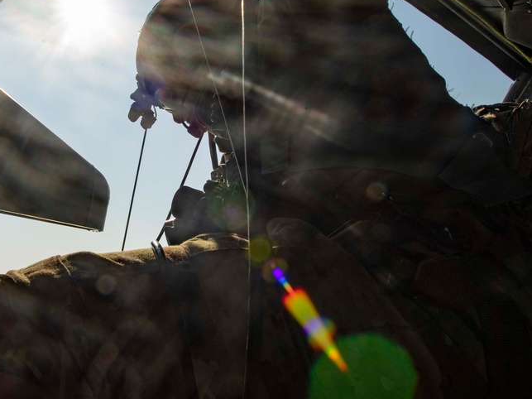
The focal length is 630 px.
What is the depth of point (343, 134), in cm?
86.7
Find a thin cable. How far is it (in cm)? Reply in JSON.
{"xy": [501, 36], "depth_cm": 186.5}
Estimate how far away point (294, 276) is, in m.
0.705
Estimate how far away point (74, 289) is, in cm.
64.4
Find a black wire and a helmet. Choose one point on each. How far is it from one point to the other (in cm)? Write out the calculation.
Black wire: pixel (134, 188), depth ≈ 144.4 cm
Helmet: pixel (190, 54), depth ≈ 114.9 cm
Gap across the image ≈ 29.1 cm
Depth gap = 144.4 − 114.9 = 29.5 cm
Straight-line distance = √(gap across the image² + depth gap²) = √(29.1² + 29.5²) = 41.4 cm
